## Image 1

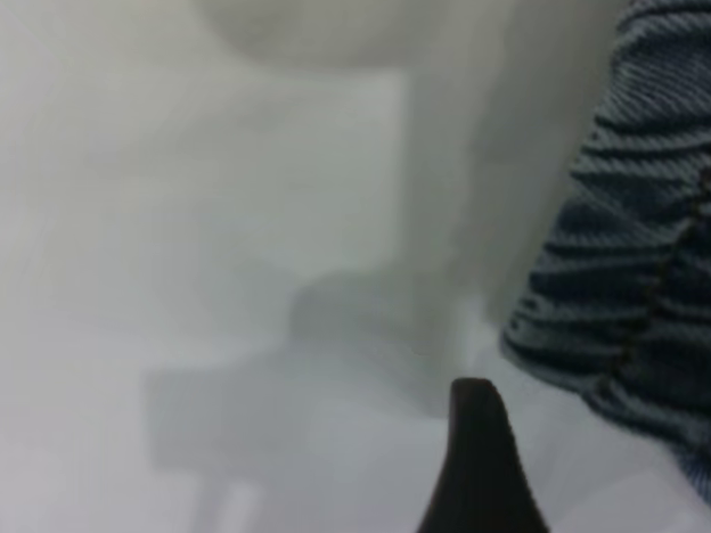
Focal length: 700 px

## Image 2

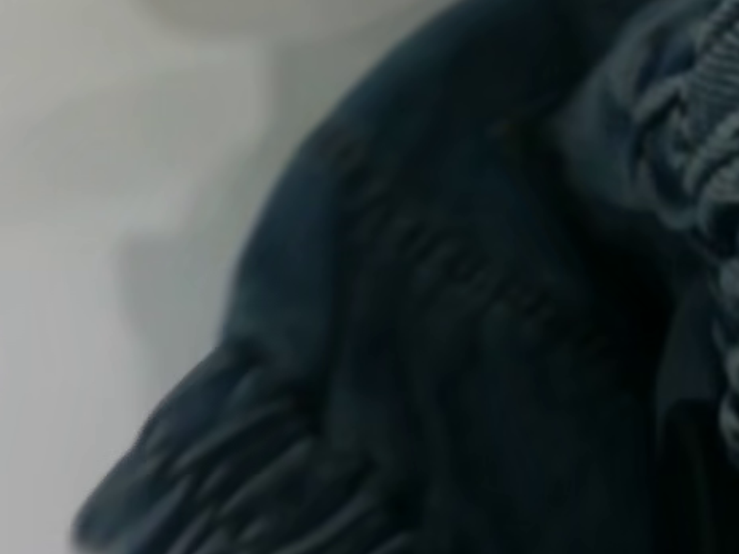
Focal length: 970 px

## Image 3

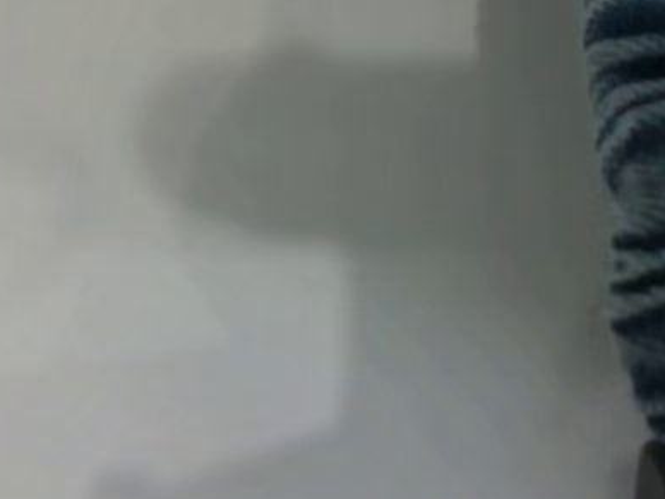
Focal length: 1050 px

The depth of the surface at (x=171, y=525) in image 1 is 179 mm.
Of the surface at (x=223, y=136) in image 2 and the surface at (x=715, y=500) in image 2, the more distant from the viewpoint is the surface at (x=223, y=136) in image 2.
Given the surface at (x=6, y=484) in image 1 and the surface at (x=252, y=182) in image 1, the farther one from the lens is the surface at (x=6, y=484) in image 1.
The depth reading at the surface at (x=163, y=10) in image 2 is 271 mm.
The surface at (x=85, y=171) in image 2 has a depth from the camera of 275 mm.
